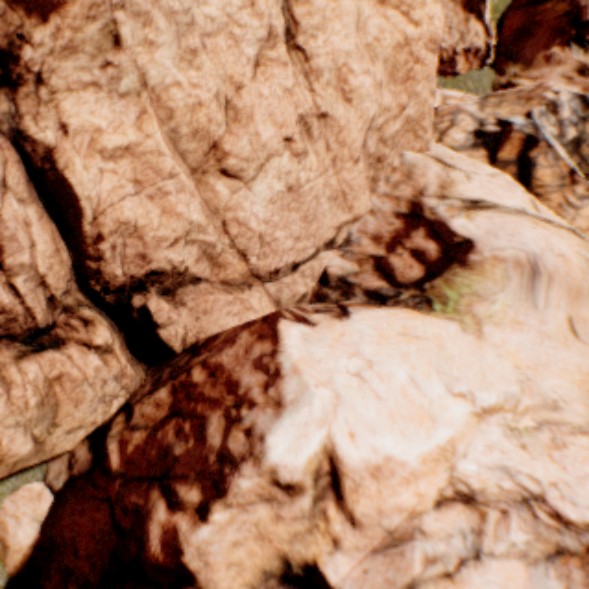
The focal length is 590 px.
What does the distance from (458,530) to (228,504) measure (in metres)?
2.14

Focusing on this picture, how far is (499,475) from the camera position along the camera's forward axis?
632 cm

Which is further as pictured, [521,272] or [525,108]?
[525,108]

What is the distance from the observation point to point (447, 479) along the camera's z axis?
6.05 meters

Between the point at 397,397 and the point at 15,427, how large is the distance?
403 cm

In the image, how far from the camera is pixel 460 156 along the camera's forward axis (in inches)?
382

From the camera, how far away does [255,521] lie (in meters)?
5.15

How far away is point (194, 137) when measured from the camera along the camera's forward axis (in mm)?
7061

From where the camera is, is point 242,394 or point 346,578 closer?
point 346,578

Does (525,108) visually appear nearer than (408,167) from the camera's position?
No

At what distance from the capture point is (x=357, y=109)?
8179mm

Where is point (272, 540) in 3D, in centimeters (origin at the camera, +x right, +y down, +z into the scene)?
(-24, 212, 520)

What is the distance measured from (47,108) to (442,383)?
17.2 ft

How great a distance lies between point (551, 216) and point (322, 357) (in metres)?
4.74

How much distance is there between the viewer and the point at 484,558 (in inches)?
227

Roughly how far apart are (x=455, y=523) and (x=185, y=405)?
2753mm

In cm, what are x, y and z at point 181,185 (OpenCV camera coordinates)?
(-138, -130, 688)

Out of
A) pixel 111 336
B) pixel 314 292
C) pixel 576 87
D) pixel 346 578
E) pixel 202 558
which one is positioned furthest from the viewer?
pixel 576 87

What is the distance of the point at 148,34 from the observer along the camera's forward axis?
6.41 metres

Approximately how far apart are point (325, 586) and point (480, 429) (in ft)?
7.73

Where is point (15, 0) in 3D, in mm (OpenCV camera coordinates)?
(-3002, -3166, 5843)

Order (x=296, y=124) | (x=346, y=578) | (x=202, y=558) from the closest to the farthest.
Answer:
(x=202, y=558)
(x=346, y=578)
(x=296, y=124)

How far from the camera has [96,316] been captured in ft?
22.4
